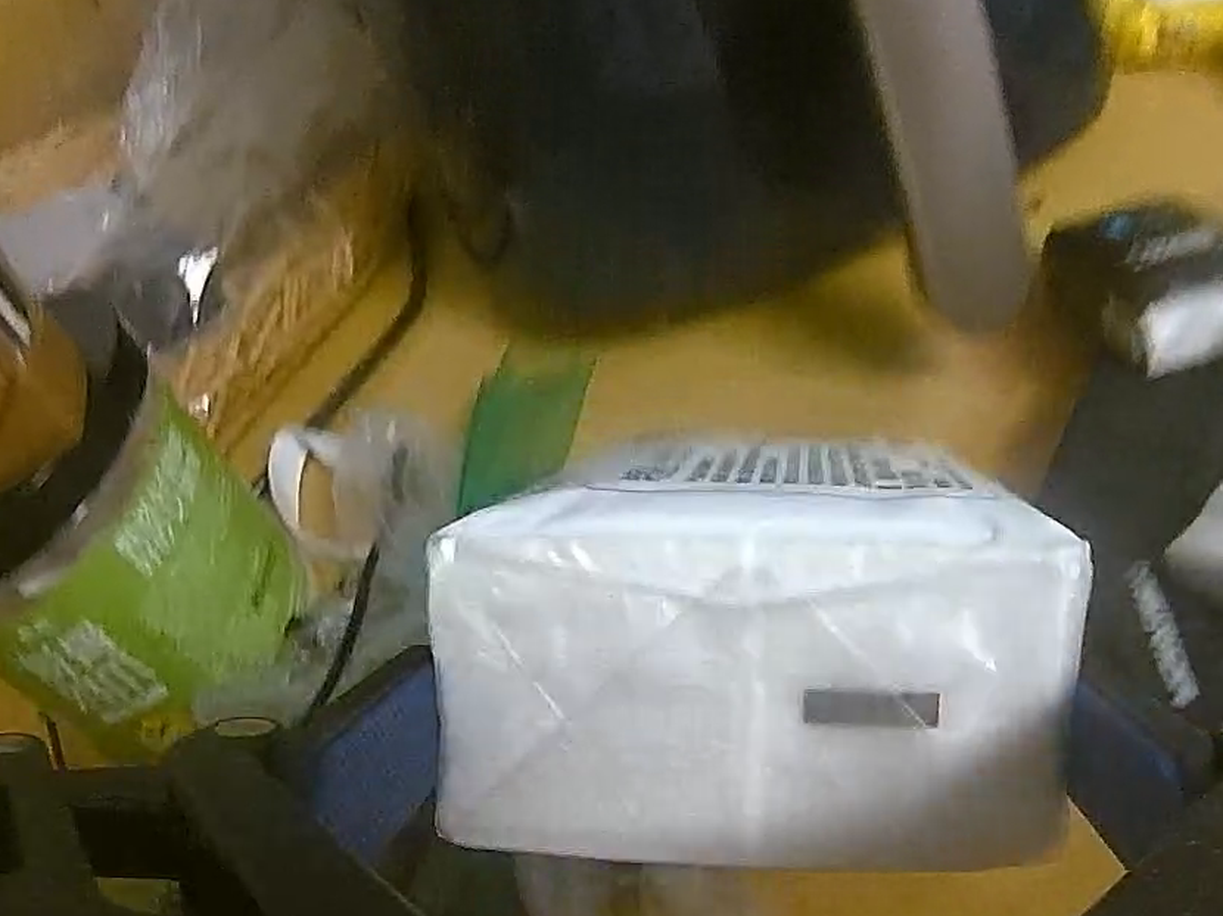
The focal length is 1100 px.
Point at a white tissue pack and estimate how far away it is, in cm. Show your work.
Pixel: (761, 657)
Edges: (433, 655), (1080, 655)
Size in the image = 1080 - 433 = 647 px
Physical size ≈ 7.9 cm
Depth = focal length * physical size / size in the image = 1100 * 7.9 / 647 = 13.4 cm
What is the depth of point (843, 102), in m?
0.30
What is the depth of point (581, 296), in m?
0.34
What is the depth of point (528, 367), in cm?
35.1
